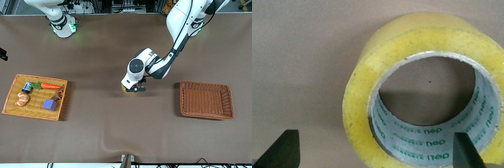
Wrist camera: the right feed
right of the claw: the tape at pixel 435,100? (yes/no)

yes

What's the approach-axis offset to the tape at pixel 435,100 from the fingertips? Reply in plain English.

Along where the gripper points, the separation between its tips and the tape at pixel 435,100 is 42 millimeters.

